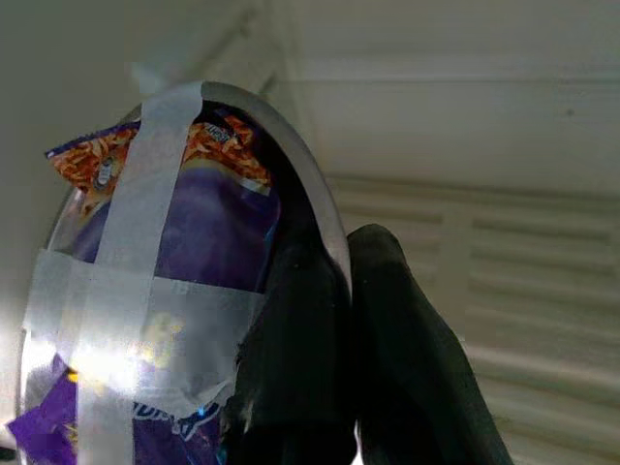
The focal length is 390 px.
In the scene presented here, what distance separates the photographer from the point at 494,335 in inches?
12.16

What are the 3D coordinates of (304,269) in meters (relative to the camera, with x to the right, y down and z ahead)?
(-0.001, 0.007, 0.073)

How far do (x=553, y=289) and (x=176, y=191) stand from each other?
324mm

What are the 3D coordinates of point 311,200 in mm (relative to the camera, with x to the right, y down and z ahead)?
(0, -7, 90)

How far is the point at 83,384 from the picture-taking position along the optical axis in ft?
0.361

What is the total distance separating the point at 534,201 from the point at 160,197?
0.353m

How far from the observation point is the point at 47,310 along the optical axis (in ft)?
0.400

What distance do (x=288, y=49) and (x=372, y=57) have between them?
68 mm

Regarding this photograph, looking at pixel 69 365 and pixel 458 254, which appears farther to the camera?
pixel 458 254

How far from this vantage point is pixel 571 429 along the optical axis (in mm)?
266

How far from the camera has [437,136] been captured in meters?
0.337

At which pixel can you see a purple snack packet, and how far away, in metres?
(208, 241), 0.101 metres

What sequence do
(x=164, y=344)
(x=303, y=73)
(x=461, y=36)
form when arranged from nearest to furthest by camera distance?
(x=164, y=344)
(x=461, y=36)
(x=303, y=73)

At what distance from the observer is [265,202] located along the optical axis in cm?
10.7

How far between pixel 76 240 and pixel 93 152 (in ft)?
0.092

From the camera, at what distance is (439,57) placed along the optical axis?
285 millimetres

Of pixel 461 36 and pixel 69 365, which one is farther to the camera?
pixel 461 36

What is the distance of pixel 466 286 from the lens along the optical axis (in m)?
0.336
